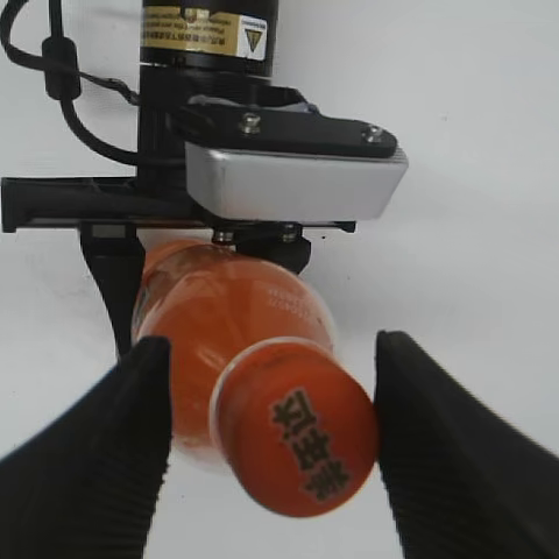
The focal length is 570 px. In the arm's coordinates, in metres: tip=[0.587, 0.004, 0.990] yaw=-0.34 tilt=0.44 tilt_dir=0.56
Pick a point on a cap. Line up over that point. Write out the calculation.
Cap: pixel (305, 440)
Going straight down, the gripper lands at: (277, 381)
Error right in the picture ≈ -0.001 m
Error up in the picture ≈ -0.007 m
Picture right, in the arm's axes = (cos(yaw), sin(yaw)) = (cos(-0.34), sin(-0.34)) = (0.943, -0.333)
Picture up, in the arm's axes = (-sin(yaw), cos(yaw)) = (0.333, 0.943)
Move = error right * picture right + error up * picture up = -0.001 * (0.943, -0.333) + (-0.007) * (0.333, 0.943) = (-0.003, -0.006) m
Target = tip + move = (0.587, 0.004) + (-0.003, -0.006) = (0.584, -0.002) m
Length of the move = sqrt((-0.003)^2 + (-0.006)^2) = 0.007 m
Lined up before moving (within 0.02 m)? 0.007 < 0.02, so yes
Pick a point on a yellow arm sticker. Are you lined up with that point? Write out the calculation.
Yellow arm sticker: pixel (206, 26)
Going straight down, the gripper lands at: (277, 381)
Error right in the picture ≈ 0.006 m, ignoring height (the point only appears left of the landing spot because of the viewpoint)
Error up in the picture ≈ 0.104 m
Picture right, in the arm's axes = (cos(yaw), sin(yaw)) = (cos(-0.34), sin(-0.34)) = (0.943, -0.333)
Picture up, in the arm's axes = (-sin(yaw), cos(yaw)) = (0.333, 0.943)
Move = error right * picture right + error up * picture up = 0.006 * (0.943, -0.333) + 0.104 * (0.333, 0.943) = (0.040, 0.096) m
Target = tip + move = (0.587, 0.004) + (0.040, 0.096) = (0.627, 0.100) m
Length of the move = sqrt(0.040^2 + 0.096^2) = 0.104 m
Lined up (within 0.02 m)? 0.104 >= 0.02, so no
